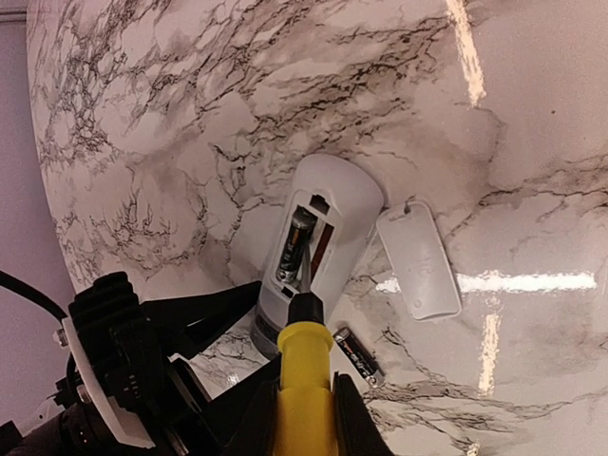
Distance (the surface at (21, 273), the surface at (525, 429)): 768 mm
distance camera to the surface at (74, 262): 480 mm
the surface at (180, 54)/the surface at (525, 429) closer to camera: the surface at (525, 429)
direct distance the surface at (352, 359)–the surface at (180, 54): 227 mm
range the surface at (467, 23) to the surface at (74, 262): 610 mm
the surface at (352, 359) depth: 178 mm
distance from camera to the surface at (328, 145): 159 mm
